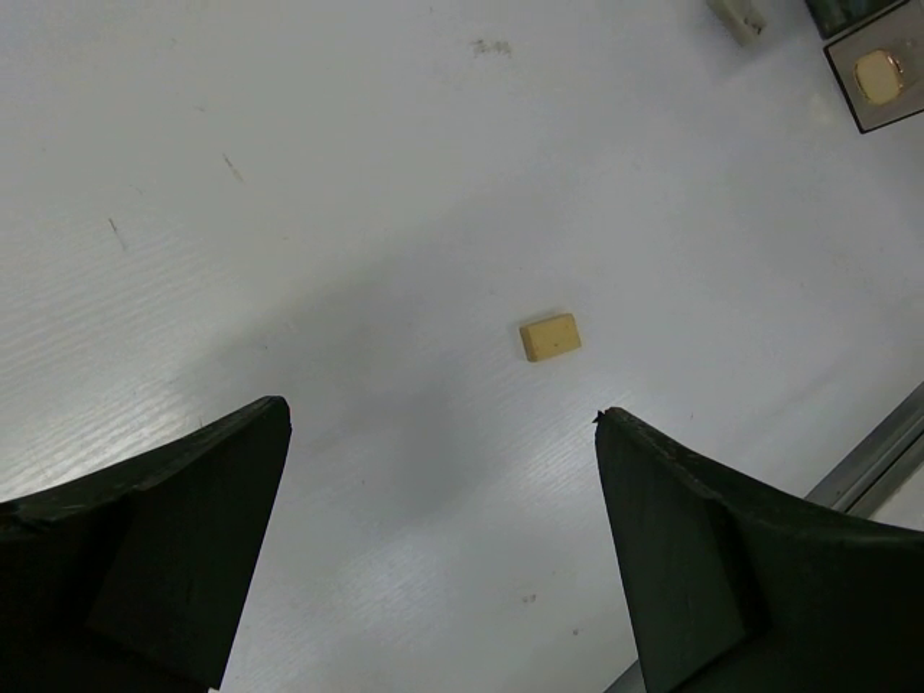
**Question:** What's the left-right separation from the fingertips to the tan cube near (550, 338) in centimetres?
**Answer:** right by 5.8 cm

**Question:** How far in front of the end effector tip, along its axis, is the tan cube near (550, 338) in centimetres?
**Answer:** 14.0 cm

